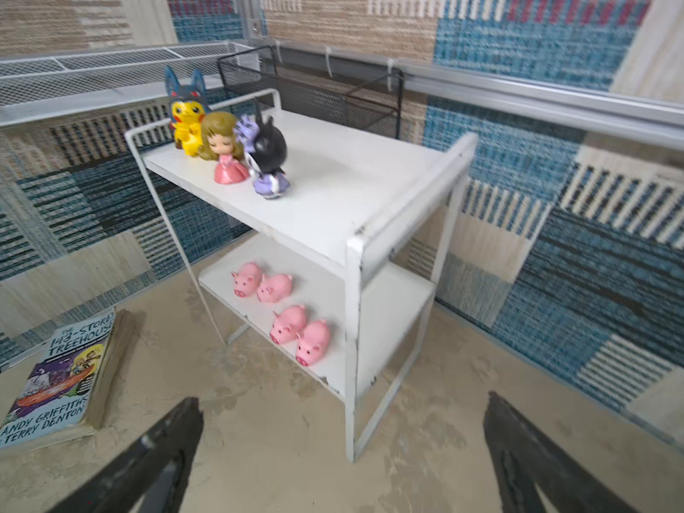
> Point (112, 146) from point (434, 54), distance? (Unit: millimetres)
Roughly 585 millimetres
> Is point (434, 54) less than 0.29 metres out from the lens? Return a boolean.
False
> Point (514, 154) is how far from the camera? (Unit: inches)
Roughly 15.8 inches
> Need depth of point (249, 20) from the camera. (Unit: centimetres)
Roughly 59.0 centimetres
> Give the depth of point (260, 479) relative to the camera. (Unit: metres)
Roughly 0.386 metres
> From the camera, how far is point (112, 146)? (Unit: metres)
Roughly 0.543 metres
